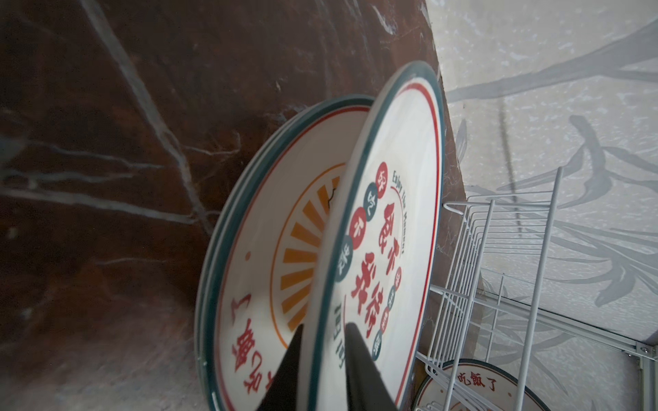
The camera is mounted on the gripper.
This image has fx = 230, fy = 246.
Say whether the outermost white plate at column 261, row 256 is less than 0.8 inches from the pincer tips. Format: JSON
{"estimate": false}
